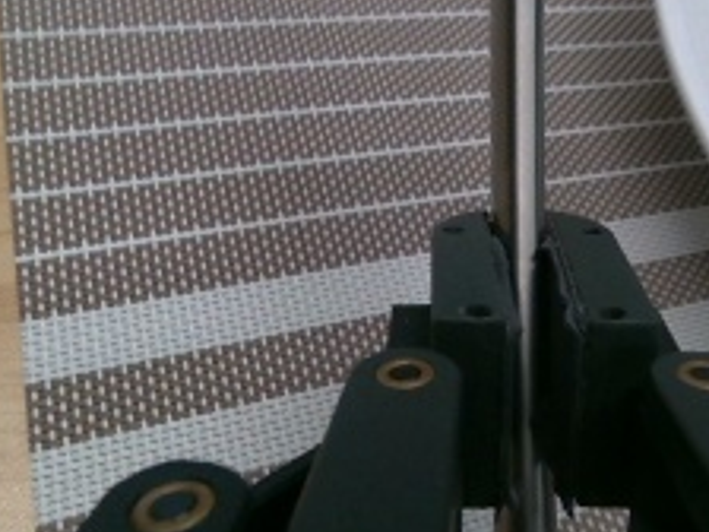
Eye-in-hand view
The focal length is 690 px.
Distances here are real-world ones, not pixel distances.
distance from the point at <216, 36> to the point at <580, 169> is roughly 87 mm
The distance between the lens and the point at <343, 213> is 142 mm.
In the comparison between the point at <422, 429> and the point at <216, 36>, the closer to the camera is the point at <422, 429>.
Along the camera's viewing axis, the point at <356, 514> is 56 mm out.
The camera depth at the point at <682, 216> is 151 mm.
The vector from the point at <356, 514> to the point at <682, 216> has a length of 126 mm.
